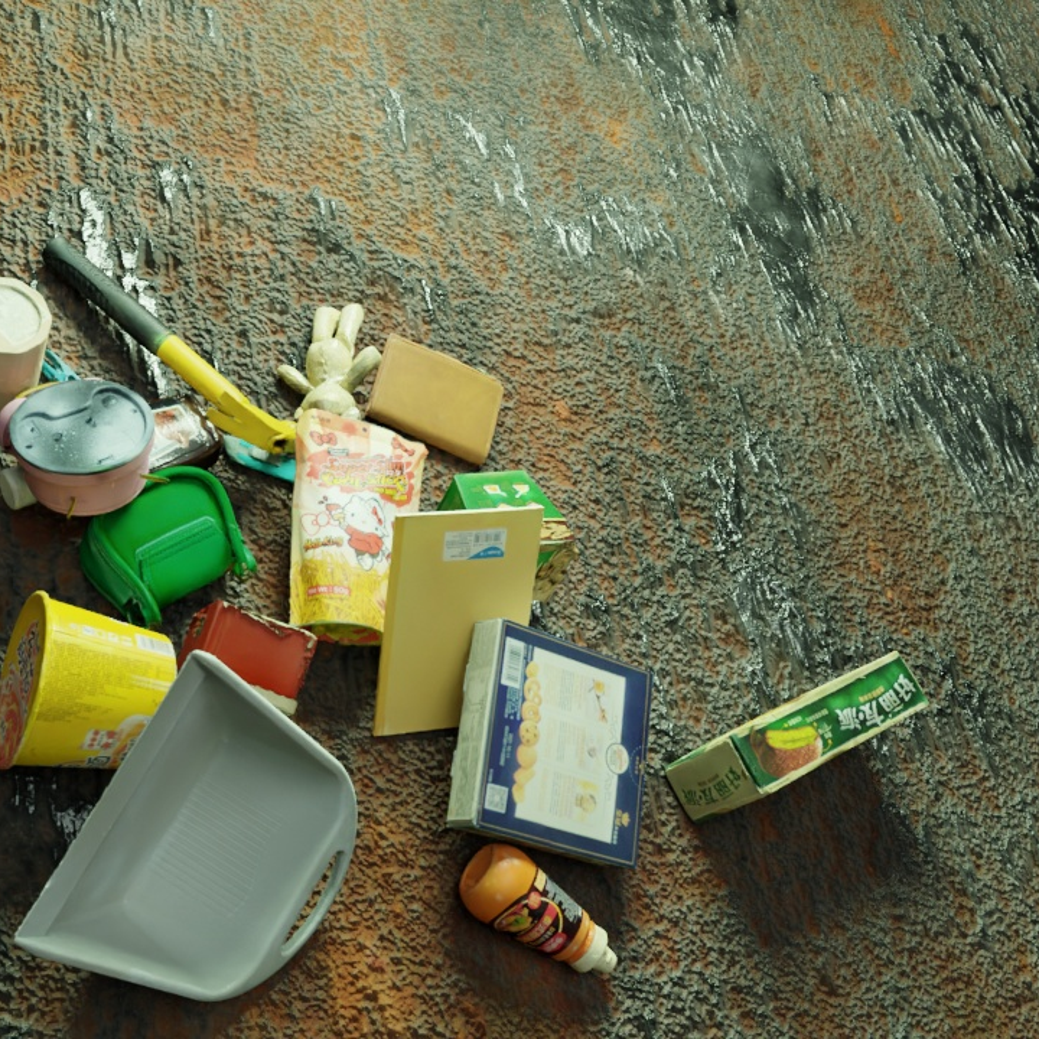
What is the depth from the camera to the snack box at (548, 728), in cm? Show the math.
Opposite edges: (567, 642), (539, 849)
True size parallel to the image plane ~ 18.1 cm
Size in the image = sqrt((567 - 539)**2 + (849 - 642)**2) = 209 px
Focal length ~ 1320 px
Distance = focal length * true size / size in the image = 1320 * 18.1 / 209 = 114.3 cm
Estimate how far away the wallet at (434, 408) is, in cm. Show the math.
Opposite edges: (375, 374), (495, 427)
True size parallel to the image plane ~ 13.3 cm
Size in the image = sqrt((495 - 375)**2 + (427 - 374)**2) = 131 px
Distance = focal length * true size / size in the image = 1320 * 13.3 / 131 = 134.0 cm
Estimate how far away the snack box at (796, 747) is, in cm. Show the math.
Opposite edges: (678, 797), (915, 679)
True size parallel to the image plane ~ 25.1 cm
Size in the image = sqrt((915 - 678)**2 + (797 - 679)**2) = 265 px
Distance = focal length * true size / size in the image = 1320 * 25.1 / 265 = 125.0 cm
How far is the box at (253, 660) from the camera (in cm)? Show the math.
Opposite edges: (185, 632), (305, 675)
True size parallel to the image plane ~ 10.2 cm
Size in the image = sqrt((305 - 185)**2 + (675 - 632)**2) = 127 px
Distance = focal length * true size / size in the image = 1320 * 10.2 / 127 = 106.0 cm
